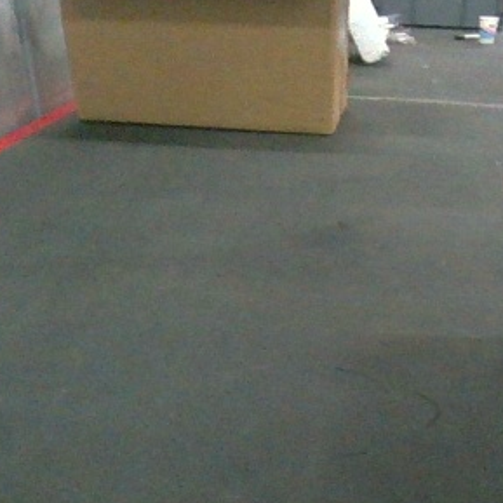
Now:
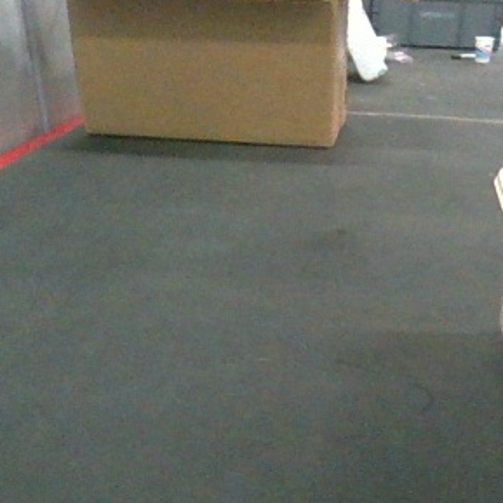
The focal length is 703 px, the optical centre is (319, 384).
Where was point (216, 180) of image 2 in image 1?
[213, 169]
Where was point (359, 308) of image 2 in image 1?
[361, 310]
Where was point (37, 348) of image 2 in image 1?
[23, 355]
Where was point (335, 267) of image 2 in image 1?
[336, 264]
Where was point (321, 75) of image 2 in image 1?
[321, 59]
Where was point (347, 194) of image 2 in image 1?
[348, 184]
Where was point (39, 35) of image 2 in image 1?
[29, 17]
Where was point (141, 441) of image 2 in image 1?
[132, 458]
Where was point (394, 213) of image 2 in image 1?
[397, 205]
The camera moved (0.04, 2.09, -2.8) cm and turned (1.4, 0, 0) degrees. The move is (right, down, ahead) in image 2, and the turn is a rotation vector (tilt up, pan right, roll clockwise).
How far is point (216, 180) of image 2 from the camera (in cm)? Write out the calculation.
In image 1: (213, 169)
Lens distortion: small
With the camera's turn undone = (213, 169) rotated by (-1.4, 0, 0) degrees = (214, 188)
Parallax in y = 188 - 180 = 8 px, too small to triangulate
Depth ~ 105.2 cm
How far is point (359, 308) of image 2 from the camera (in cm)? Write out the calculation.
In image 1: (361, 310)
Lens distortion: small
With the camera's turn undone = (361, 310) rotated by (-1.4, 0, 0) degrees = (361, 327)
Parallax in y = 327 - 308 = 19 px
Pixels from centre = 327 - 384 = -57 px
Depth = (focal length * move down - pixels from centre * move ahead) / parallax = (703 * 2.09 - (-57) * (-2.8)) / 19 = (1469.27 - 159.6) / 19 = 1309.67 / 19 = 68.9 cm
